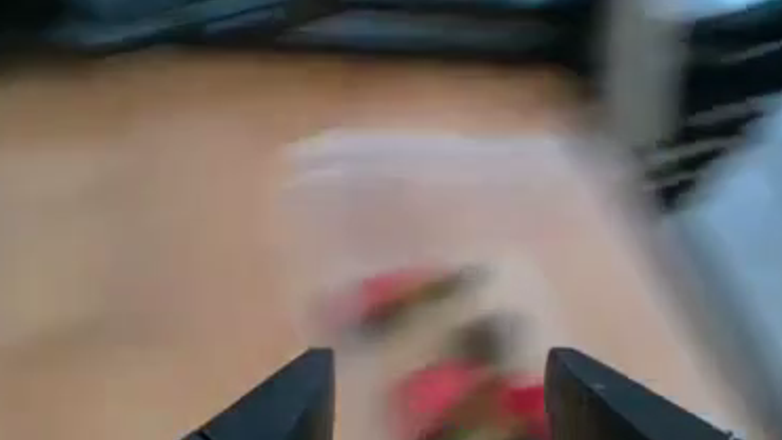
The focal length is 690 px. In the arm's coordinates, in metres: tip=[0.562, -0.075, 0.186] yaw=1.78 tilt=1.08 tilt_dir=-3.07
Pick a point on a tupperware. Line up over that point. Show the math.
Tupperware: at (426, 209)
Where the gripper would land: below the image
Offset right in the image ≈ 0.060 m
Offset up in the image ≈ 0.222 m
Image right, in the arm's axes = (cos(yaw), sin(yaw)) = (cos(1.78), sin(1.78)) = (-0.208, 0.978)
Image up, in the arm's axes = (-sin(yaw), cos(yaw)) = (-0.978, -0.208)
Move = offset right × image right + offset up × image up = 0.060 × (-0.208, 0.978) + 0.222 × (-0.978, -0.208) = (-0.230, 0.013) m
Goal = tip + move = (0.562, -0.075) + (-0.230, 0.013) = (0.332, -0.062) m
Distance to move = √((-0.230)² + 0.013²) = 0.230 m
Already lined up (within 0.02 m)? 0.230 ≥ 0.02, so no
